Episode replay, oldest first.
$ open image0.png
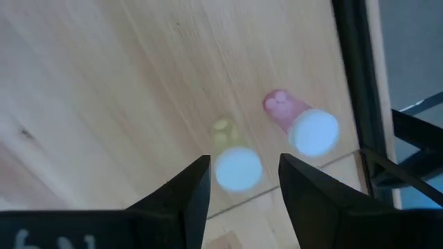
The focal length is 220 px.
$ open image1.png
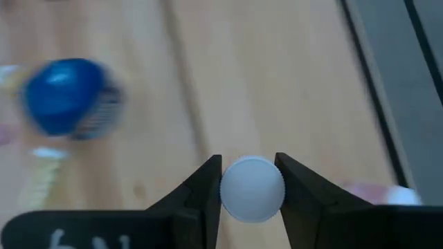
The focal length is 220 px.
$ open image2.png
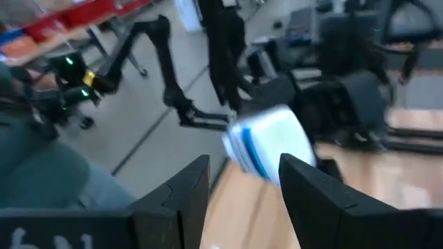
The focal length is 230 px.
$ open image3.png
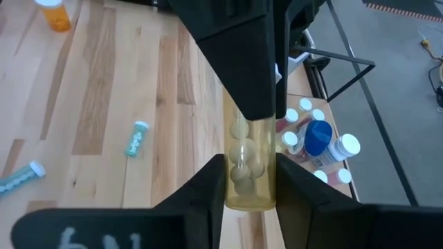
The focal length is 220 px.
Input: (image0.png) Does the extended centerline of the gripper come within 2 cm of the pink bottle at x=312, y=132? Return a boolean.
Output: False
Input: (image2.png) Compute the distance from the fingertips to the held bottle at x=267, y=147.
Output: Approximately 4.5 cm.
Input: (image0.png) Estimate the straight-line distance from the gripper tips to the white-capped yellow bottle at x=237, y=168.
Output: Approximately 1.5 cm.
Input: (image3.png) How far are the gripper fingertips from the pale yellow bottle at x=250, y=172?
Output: The fingertips are 1.6 cm from the pale yellow bottle at x=250, y=172.
